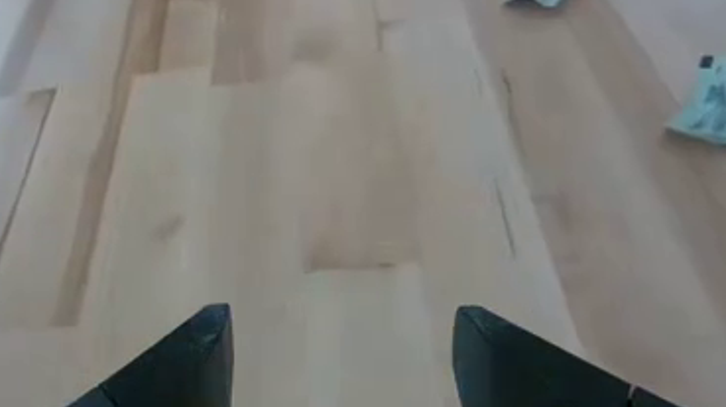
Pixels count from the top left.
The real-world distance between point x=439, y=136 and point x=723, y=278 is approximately 4.6 inches.
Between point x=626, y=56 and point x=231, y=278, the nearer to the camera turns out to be point x=231, y=278.
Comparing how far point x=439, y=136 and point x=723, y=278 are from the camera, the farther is point x=439, y=136.
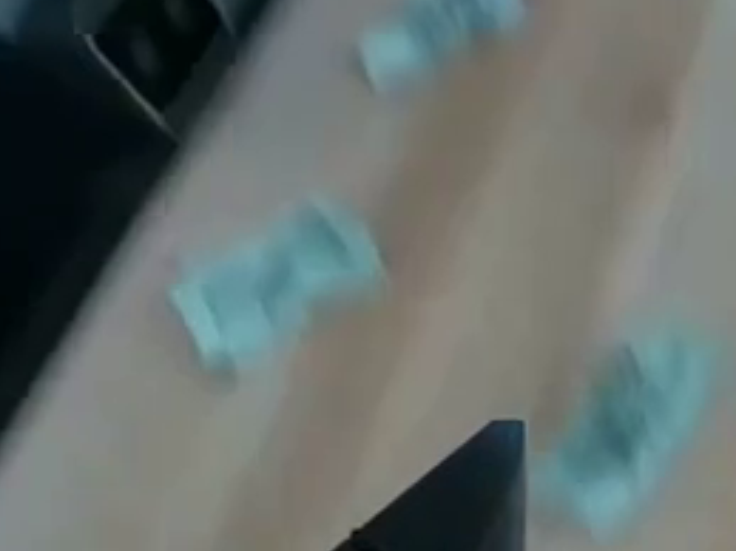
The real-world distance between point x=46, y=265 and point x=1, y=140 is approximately 2.3 inches.
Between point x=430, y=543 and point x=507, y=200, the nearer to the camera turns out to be point x=430, y=543.
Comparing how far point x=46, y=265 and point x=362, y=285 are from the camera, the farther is point x=46, y=265.
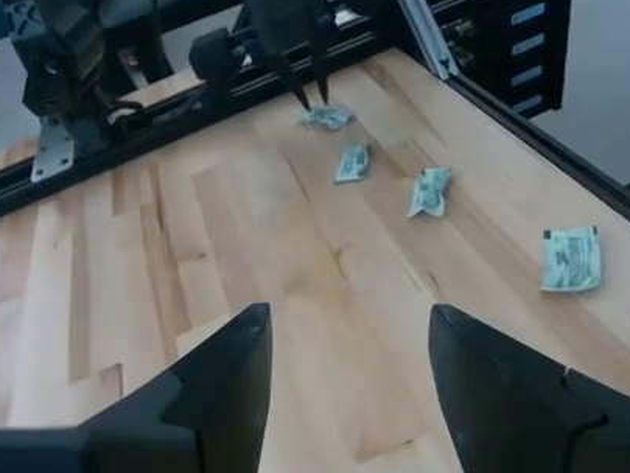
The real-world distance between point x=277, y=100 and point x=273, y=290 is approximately 10.9 inches.
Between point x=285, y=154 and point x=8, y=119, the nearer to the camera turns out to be point x=285, y=154.
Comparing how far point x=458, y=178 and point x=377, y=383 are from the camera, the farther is point x=458, y=178.
